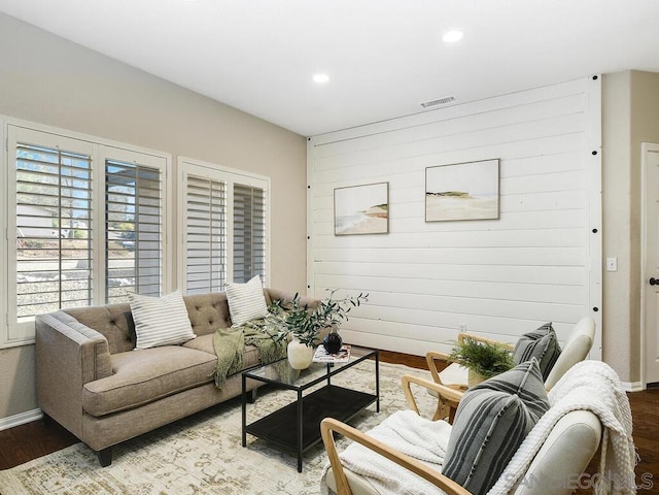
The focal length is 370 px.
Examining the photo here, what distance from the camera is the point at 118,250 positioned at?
3.18 m

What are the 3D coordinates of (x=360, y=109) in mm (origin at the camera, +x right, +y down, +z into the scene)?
(367, -1606, 4289)

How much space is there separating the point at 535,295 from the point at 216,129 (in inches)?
149

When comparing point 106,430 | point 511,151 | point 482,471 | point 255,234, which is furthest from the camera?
point 255,234

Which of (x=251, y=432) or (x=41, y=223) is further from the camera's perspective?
(x=41, y=223)

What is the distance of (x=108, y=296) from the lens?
3098 millimetres

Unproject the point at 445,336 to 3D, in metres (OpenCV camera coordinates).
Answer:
(1.32, 1.01, 4.18)

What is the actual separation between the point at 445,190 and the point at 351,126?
1.55m

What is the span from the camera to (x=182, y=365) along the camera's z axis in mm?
2506

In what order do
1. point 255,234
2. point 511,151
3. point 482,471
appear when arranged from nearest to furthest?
point 482,471, point 511,151, point 255,234

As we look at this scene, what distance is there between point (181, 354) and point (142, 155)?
187 cm

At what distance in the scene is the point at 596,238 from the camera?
339 cm

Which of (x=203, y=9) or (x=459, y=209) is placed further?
(x=459, y=209)

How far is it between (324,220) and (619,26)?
3.54 meters

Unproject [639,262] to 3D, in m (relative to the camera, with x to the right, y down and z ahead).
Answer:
(2.84, 0.14, 3.35)

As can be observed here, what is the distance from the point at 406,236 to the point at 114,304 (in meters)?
3.13

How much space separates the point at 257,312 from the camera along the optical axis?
12.5 ft

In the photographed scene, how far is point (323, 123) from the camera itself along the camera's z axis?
15.5 ft

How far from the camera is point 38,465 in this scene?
6.94 ft

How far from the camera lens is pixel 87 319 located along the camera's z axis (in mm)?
2713

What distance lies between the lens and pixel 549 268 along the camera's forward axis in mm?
3623

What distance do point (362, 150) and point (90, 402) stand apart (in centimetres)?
393

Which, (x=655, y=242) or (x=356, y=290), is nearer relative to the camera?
(x=655, y=242)
